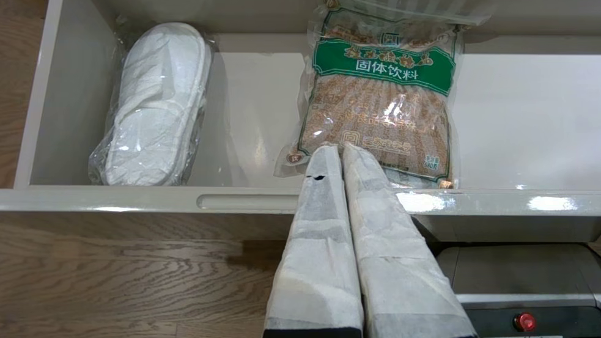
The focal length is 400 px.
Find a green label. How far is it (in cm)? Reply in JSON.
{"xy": [403, 67], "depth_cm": 53.5}
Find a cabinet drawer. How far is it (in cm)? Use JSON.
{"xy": [566, 79], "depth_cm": 57.5}
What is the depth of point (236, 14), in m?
0.547
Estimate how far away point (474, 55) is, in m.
0.586
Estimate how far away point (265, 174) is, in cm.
54.2
